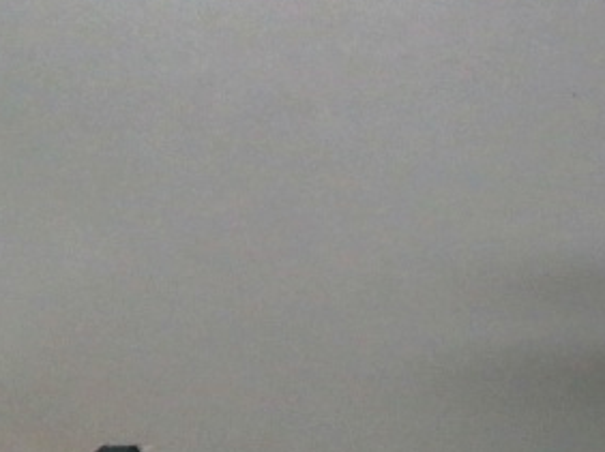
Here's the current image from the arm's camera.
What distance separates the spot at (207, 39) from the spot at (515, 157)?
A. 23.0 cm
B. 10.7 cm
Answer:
A
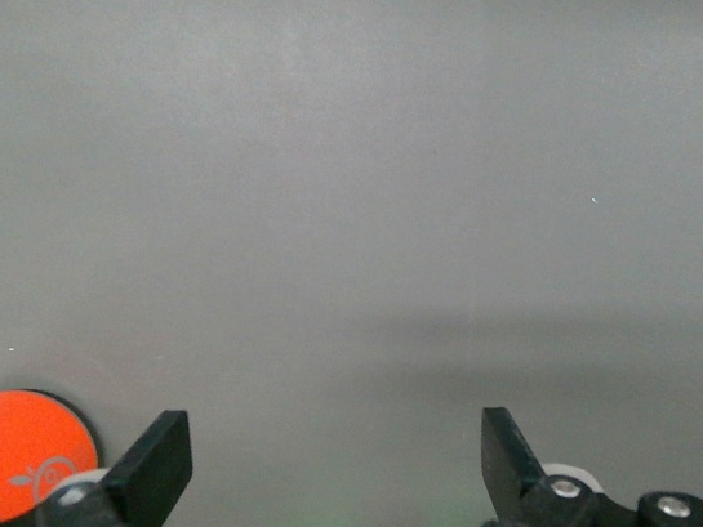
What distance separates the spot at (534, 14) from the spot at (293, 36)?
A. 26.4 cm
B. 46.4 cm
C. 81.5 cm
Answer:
A
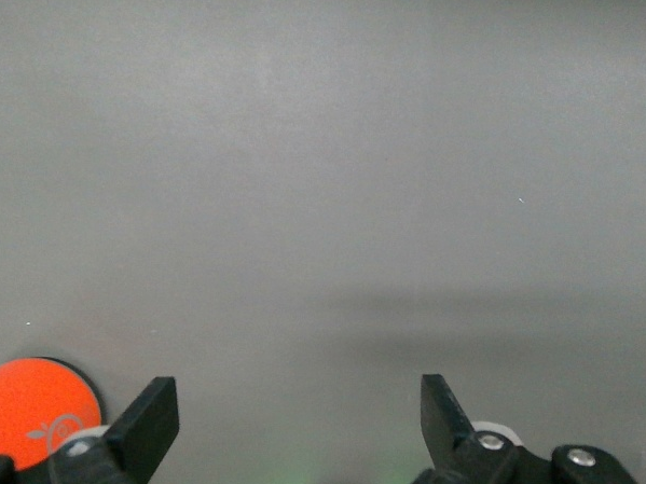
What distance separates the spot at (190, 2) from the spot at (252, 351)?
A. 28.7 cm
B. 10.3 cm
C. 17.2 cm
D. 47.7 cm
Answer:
D
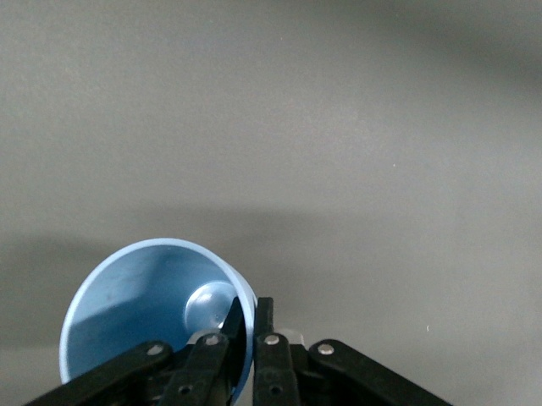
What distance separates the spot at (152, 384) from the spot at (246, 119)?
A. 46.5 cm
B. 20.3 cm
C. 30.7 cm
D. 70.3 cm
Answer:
B
